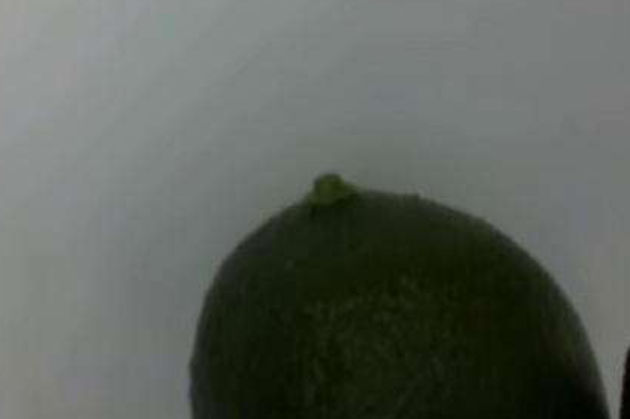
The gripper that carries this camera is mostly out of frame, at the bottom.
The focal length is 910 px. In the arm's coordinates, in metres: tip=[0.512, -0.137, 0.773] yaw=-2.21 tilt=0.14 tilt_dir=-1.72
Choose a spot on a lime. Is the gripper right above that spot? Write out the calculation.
Lime: pixel (395, 359)
Where the gripper would land: (308, 401)
Offset right in the picture ≈ 0.007 m
Offset up in the picture ≈ 0.014 m
Picture right, in the arm's axes = (cos(yaw), sin(yaw)) = (cos(-2.21), sin(-2.21)) = (-0.597, -0.803)
Picture up, in the arm's axes = (-sin(yaw), cos(yaw)) = (0.803, -0.597)
Move = offset right · picture right + offset up · picture up = 0.007 · (-0.597, -0.803) + 0.014 · (0.803, -0.597) = (0.007, -0.014) m
Goal = tip + move = (0.512, -0.137) + (0.007, -0.014) = (0.519, -0.151) m
Distance to move = √(0.007² + (-0.014)²) = 0.016 m
Lined up (within 0.02 m)? 0.016 < 0.02, so yes
